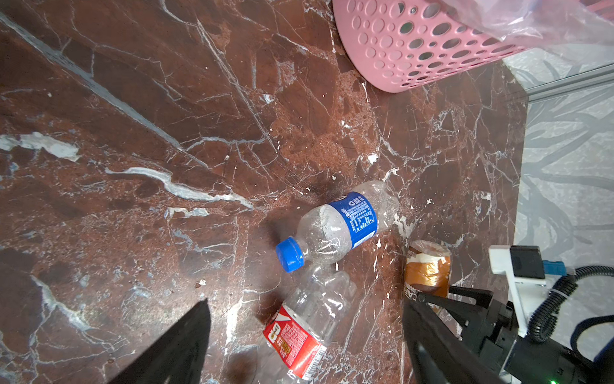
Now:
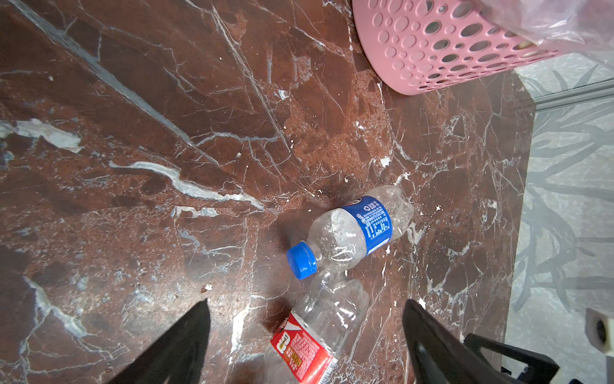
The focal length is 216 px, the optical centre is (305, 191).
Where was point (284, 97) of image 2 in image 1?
[269, 101]
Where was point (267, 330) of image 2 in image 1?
[261, 323]
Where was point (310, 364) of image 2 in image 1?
[299, 352]
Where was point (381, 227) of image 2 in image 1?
[365, 220]
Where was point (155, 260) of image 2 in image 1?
[151, 258]
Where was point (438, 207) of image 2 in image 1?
[429, 201]
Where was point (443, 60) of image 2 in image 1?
[420, 58]
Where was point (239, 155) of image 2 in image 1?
[227, 157]
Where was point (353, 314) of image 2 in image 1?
[340, 304]
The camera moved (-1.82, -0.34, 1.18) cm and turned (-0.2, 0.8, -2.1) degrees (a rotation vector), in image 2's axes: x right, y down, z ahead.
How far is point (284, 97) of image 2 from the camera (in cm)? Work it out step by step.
In image 1: (269, 101)
Lens distortion: small
Without the rotation = (269, 101) rotated by (0.2, -0.8, 2.1) degrees = (269, 99)
Parallax in x = 269 - 284 = -15 px
Pixels from centre = 269 - 305 = -36 px
Depth = (focal length * move right - pixels from centre * move ahead) / parallax = (216 * (-1.82) - (-36) * 1.18) / (-15) = (-393.12 - (-42.48)) / (-15) = -350.64 / (-15) = 23.4 cm
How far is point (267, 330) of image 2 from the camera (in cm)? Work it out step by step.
In image 1: (261, 323)
Lens distortion: small, but non-square pixels can throw off triangulation
Depth: about 23.0 cm
